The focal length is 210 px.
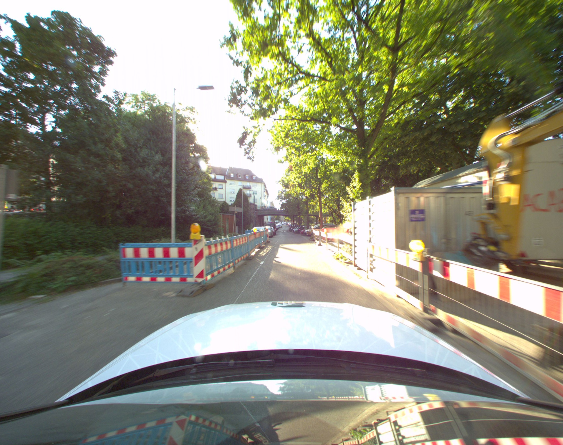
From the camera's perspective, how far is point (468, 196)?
441cm

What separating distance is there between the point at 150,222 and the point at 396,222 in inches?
629

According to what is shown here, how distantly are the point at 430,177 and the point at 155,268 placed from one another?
971cm

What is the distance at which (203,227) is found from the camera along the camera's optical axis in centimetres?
1956

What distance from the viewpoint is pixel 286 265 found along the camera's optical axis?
756 cm

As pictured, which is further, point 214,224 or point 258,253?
point 214,224

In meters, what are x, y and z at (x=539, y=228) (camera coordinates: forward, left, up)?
(4.30, -5.19, -0.15)

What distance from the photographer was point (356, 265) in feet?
23.8

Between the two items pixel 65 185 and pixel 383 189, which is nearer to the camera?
pixel 65 185

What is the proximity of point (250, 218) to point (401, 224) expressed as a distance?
3520cm

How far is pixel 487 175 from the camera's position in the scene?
134 inches

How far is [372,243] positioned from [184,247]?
187 inches

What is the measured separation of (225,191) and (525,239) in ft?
236

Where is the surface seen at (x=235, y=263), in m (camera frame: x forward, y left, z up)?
(7.42, 1.75, -1.47)

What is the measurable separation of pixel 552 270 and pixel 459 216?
3.92 metres

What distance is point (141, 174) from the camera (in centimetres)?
1093

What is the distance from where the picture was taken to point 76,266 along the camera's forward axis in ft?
17.8

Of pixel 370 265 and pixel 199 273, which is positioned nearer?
pixel 199 273

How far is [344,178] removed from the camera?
21108 mm

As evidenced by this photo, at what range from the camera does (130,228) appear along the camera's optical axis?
42.4ft

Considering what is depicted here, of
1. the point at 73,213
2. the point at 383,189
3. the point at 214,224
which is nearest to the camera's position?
the point at 73,213

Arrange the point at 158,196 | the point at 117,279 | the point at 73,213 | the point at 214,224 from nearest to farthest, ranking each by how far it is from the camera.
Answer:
the point at 117,279 → the point at 73,213 → the point at 158,196 → the point at 214,224

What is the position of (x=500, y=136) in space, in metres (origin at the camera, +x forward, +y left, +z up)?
(3.20, -3.27, 1.27)
